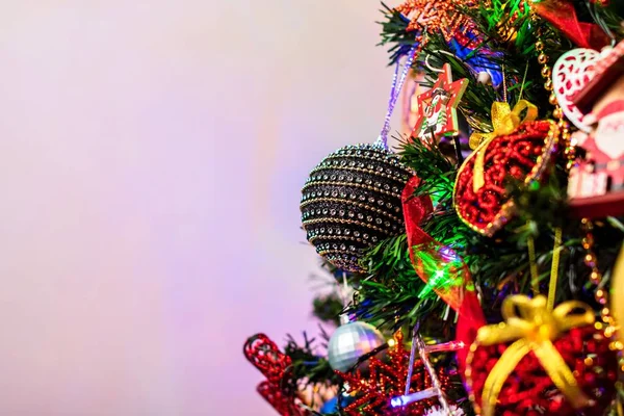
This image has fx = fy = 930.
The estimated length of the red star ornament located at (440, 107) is 2.0 in.
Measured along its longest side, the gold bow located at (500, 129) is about 2.5 in.
